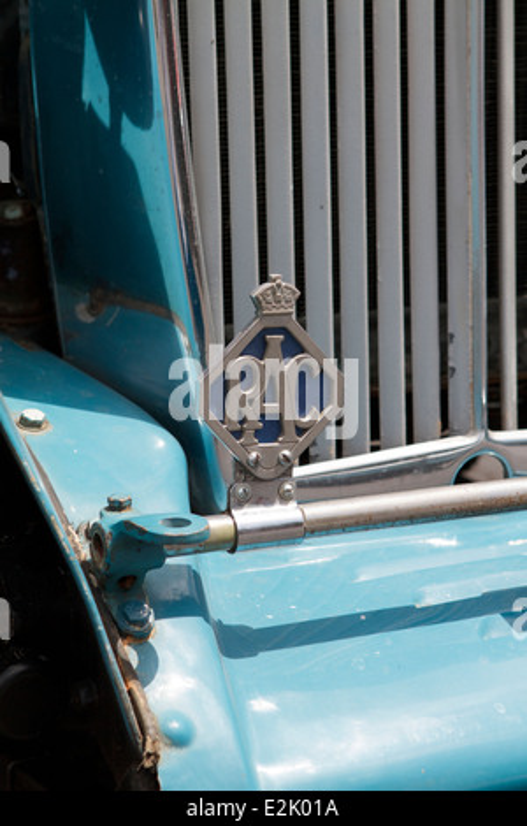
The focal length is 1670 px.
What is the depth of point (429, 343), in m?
1.367
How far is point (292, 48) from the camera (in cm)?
132.8
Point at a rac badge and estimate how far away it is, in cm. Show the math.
Position in the image: (271, 387)
Opposite edges: (262, 478), (281, 278)
Size in pixels = √((281 - 262)² + (478 - 278)²) = 201 px
True size ≈ 13.0 cm
Depth = focal length × true size / size in pixels = 1670 × 13.0 / 201 = 108.0 cm
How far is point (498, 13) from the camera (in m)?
1.333
